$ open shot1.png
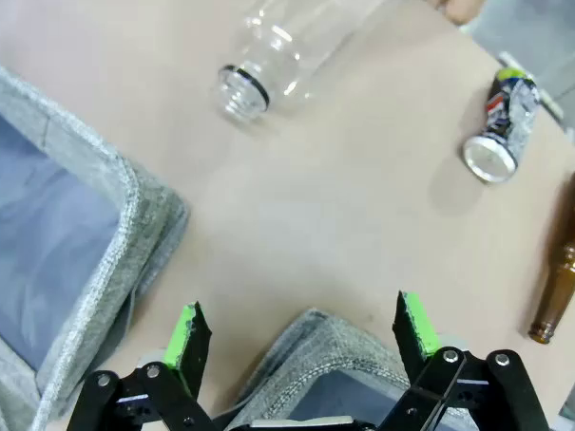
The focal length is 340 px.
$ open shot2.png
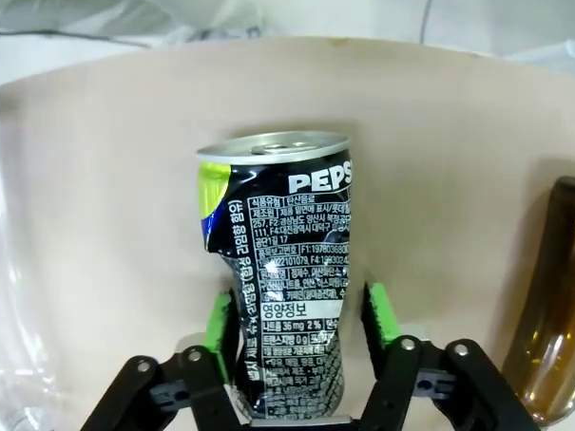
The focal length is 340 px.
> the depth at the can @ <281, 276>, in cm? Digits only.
10.6
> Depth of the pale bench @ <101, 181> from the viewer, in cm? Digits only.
14.6
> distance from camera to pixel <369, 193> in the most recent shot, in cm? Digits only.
13.6
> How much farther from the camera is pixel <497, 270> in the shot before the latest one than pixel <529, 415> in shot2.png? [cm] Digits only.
20.7
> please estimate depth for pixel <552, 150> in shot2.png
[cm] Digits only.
12.2
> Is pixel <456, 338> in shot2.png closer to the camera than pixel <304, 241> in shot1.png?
yes
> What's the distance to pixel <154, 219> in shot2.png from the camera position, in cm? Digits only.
14.8
